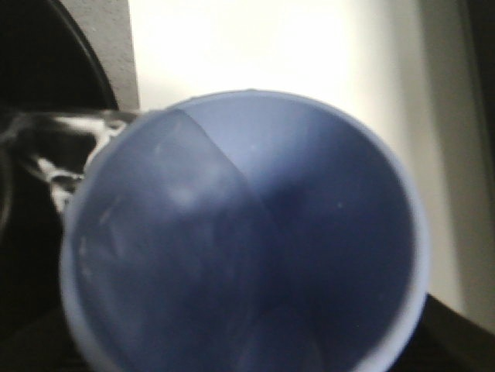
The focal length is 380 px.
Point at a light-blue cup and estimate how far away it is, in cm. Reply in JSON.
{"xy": [247, 232], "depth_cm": 13.4}
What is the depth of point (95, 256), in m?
0.082
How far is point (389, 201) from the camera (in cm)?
8.7
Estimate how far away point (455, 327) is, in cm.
7.0
